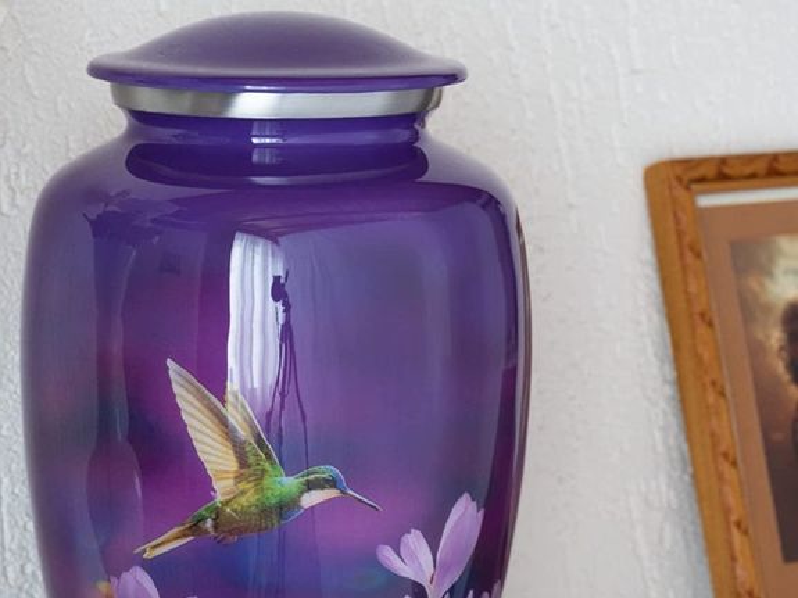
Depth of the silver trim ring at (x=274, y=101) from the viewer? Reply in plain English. From the viewpoint of this photo, the silver trim ring at (x=274, y=101) is 78.8 cm away.
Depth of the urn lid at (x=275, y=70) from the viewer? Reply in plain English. From the viewpoint of this photo, the urn lid at (x=275, y=70) is 79.1 cm away.
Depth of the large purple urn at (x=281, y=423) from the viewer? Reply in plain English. From the viewpoint of this photo, the large purple urn at (x=281, y=423) is 78.3 cm away.
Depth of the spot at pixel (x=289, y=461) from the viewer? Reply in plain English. From the viewpoint of this photo, the spot at pixel (x=289, y=461) is 78.7 cm away.
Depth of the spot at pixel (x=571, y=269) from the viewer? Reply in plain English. From the viewpoint of this photo, the spot at pixel (x=571, y=269) is 100.9 cm away.
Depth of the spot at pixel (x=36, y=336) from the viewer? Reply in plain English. From the viewpoint of this photo, the spot at pixel (x=36, y=336) is 82.5 cm away.
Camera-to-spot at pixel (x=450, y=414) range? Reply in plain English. The spot at pixel (x=450, y=414) has a depth from the camera of 80.4 cm.
